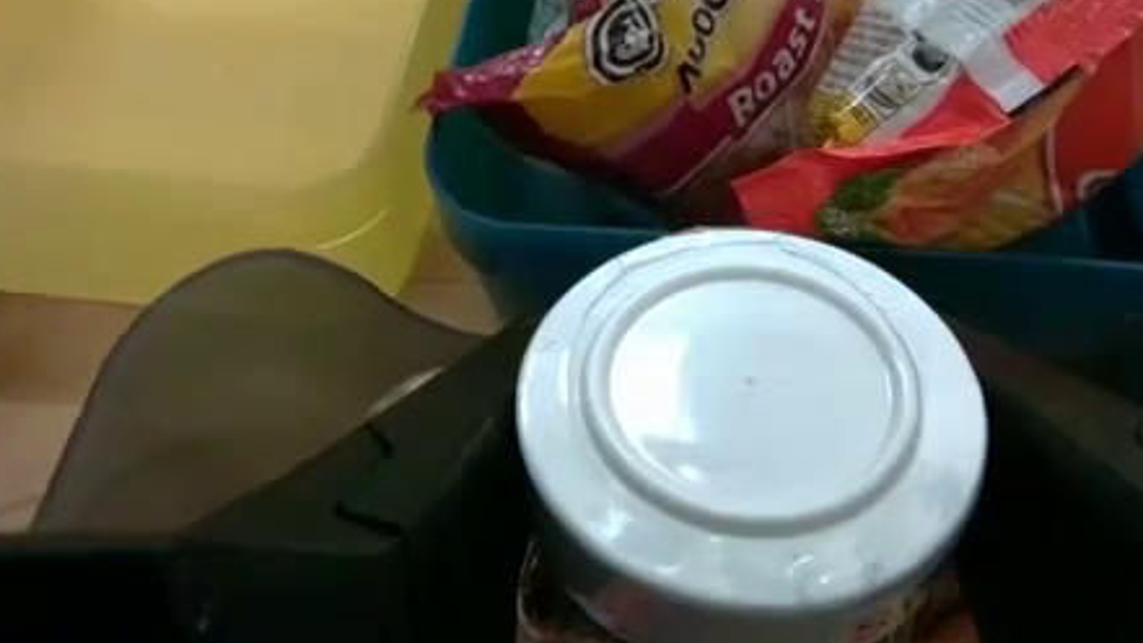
**So the gripper opens to 10cm. Is the white lid too wide for it?
(a) Yes (b) No**
b

**left or right: which way should the white lid move to be centred horizontally in the shot?
(a) left (b) right**
a

